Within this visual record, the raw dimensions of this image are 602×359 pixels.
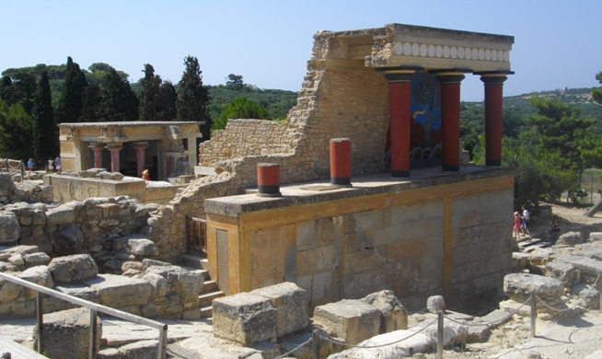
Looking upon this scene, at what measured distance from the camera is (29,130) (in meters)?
34.6

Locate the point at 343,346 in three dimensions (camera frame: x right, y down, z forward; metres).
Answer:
(0.51, 1.99, 7.63)

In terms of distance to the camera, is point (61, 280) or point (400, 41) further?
point (400, 41)

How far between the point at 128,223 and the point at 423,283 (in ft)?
19.2

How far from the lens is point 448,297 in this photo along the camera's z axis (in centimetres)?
1322

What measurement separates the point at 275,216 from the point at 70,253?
10.2ft

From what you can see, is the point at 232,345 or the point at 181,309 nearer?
the point at 232,345

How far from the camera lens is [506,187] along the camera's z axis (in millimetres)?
14875

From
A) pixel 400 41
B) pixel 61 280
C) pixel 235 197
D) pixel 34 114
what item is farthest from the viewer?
pixel 34 114

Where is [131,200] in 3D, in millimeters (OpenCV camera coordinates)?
(-2855, 348, 10758)

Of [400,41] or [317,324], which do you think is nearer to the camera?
[317,324]

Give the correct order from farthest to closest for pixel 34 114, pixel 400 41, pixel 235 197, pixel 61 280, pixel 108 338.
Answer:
pixel 34 114, pixel 400 41, pixel 235 197, pixel 61 280, pixel 108 338

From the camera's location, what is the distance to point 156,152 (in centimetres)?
2419

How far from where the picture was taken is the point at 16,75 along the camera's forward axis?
156ft

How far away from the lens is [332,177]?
456 inches

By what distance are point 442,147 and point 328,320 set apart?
774cm

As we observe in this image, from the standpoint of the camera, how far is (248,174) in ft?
38.4

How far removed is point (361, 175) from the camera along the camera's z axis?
13844mm

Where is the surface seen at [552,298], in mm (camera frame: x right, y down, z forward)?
(3611, 1710, 9180)

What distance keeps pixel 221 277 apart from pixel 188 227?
1485 millimetres

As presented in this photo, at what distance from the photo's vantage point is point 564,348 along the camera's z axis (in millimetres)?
7977

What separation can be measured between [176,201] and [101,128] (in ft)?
39.5

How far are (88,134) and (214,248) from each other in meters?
14.4
